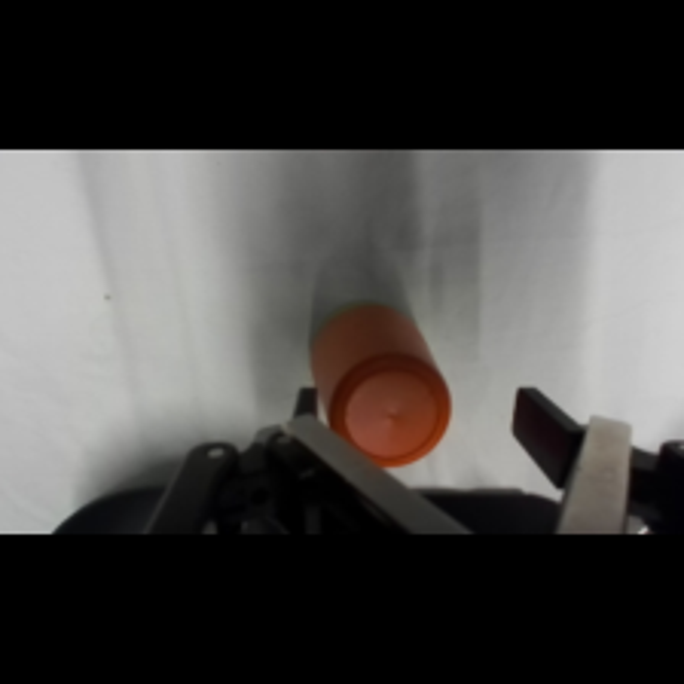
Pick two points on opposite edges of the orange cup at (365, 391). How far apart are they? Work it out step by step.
Physical size ≈ 5.2 cm
Edge pixels: (327, 410), (432, 361)
Apparent size = √((432 − 327)² + (410 − 361)²) = 116 px
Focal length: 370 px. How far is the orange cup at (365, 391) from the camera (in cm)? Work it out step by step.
Depth = focal length × physical size ÷ apparent size = 370 × 5.2 ÷ 116 = 16.6 cm
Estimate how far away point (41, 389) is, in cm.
25.6
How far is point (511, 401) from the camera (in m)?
0.28
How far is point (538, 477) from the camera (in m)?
0.29
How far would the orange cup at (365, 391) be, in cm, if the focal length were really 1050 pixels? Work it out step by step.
Depth = focal length × physical size ÷ apparent size = 1050 × 5.2 ÷ 116 = 47.1 cm
